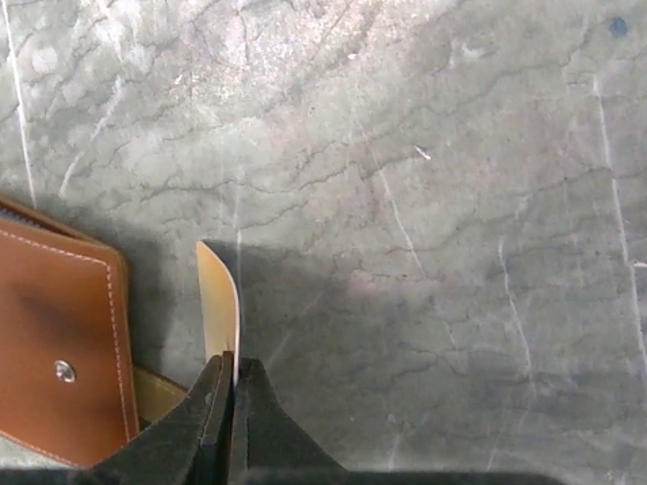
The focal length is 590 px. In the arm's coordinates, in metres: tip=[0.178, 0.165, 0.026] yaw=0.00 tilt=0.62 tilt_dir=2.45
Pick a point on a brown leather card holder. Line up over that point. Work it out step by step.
Brown leather card holder: pixel (65, 390)
Where the gripper would land: (275, 331)
Error right in the image ≈ -0.071 m
Error up in the image ≈ -0.035 m
Image right, in the arm's axes = (cos(yaw), sin(yaw)) = (cos(0.00), sin(0.00)) = (1.000, 0.000)
Image up, in the arm's axes = (-sin(yaw), cos(yaw)) = (0.000, 1.000)
Move = error right × image right + error up × image up = -0.071 × (1.000, 0.000) + (-0.035) × (0.000, 1.000) = (-0.071, -0.035) m
Target = tip + move = (0.178, 0.165) + (-0.071, -0.035) = (0.107, 0.130) m
Length of the move = √((-0.071)² + (-0.035)²) = 0.079 m
Lined up already (within 0.02 m)? 0.079 ≥ 0.02, so no
